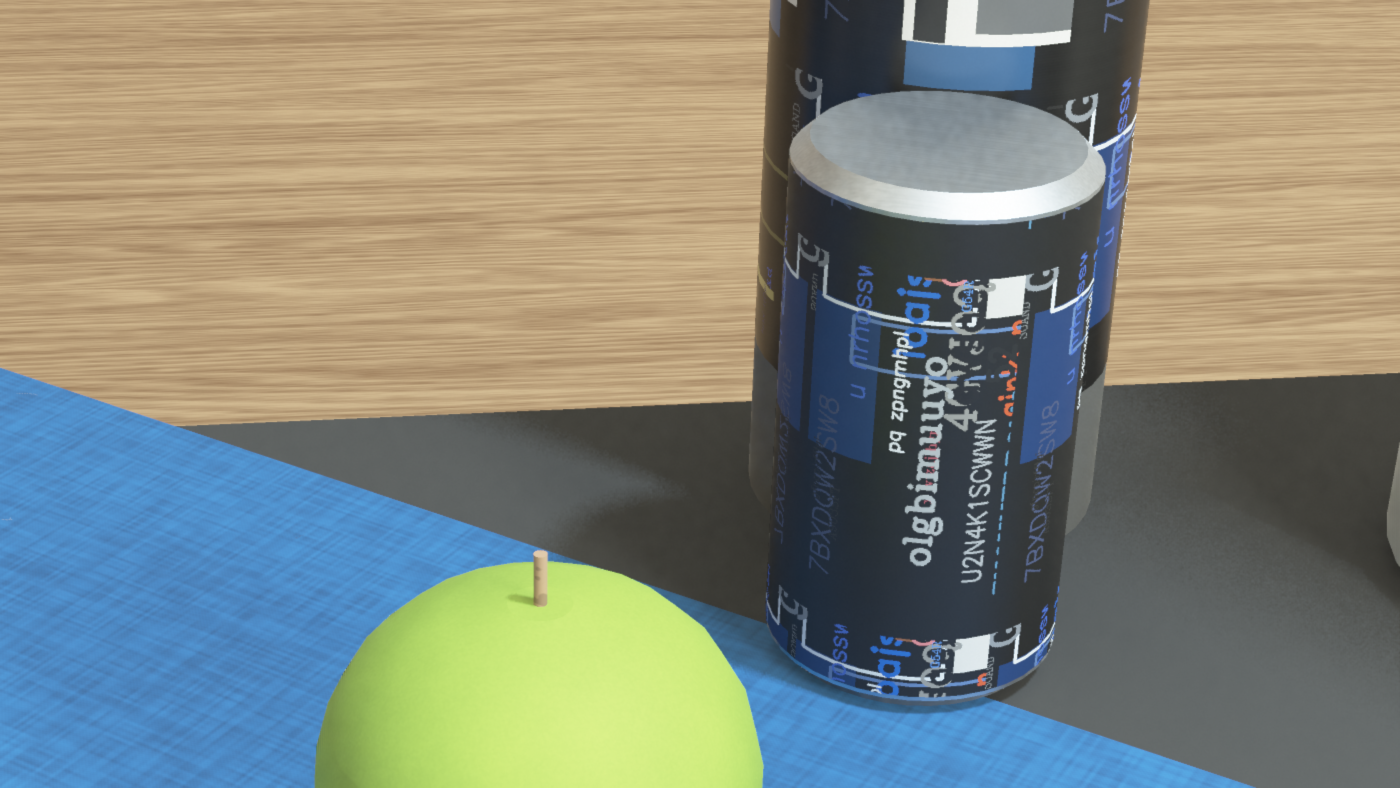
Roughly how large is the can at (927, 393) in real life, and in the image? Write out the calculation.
Actual size ≈ 13.3 cm
Edges: (902, 704), (953, 92)
Size in pixels = sqrt((953 - 902)^2 + (704 - 92)^2) = 614 px
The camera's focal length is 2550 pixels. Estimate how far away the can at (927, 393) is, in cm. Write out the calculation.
Depth = focal length * actual size / size in pixels = 2550 * 13.3 / 614 = 55.2 cm
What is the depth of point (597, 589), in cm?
45.9
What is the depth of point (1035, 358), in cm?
52.4
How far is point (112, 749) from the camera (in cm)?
53.7
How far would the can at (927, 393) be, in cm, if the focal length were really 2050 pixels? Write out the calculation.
Depth = focal length * actual size / size in pixels = 2050 * 13.3 / 614 = 44.4 cm
